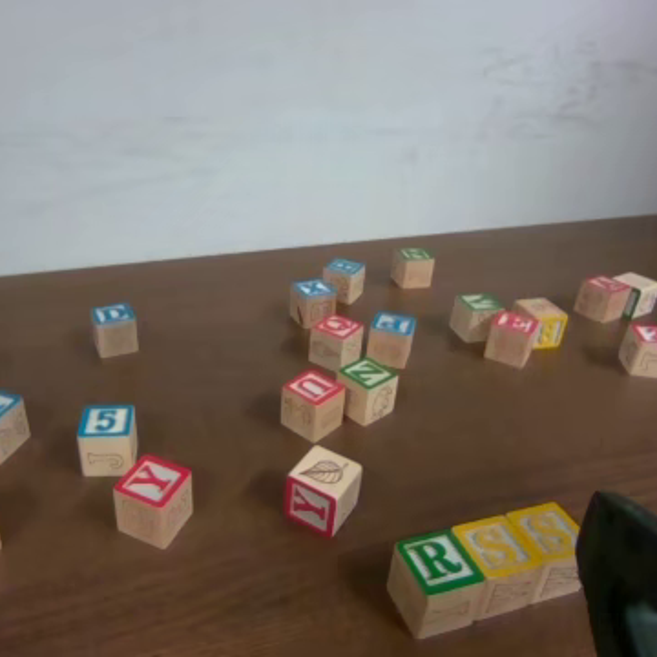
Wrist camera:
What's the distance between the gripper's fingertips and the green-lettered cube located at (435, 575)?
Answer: 19.9 centimetres
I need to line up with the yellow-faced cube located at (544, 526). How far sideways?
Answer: right: 14.3 centimetres
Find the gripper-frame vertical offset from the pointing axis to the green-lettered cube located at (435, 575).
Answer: down: 14.0 centimetres
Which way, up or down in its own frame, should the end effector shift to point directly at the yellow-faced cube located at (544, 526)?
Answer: down
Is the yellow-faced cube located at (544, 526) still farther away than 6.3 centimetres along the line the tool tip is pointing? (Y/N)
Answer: Y
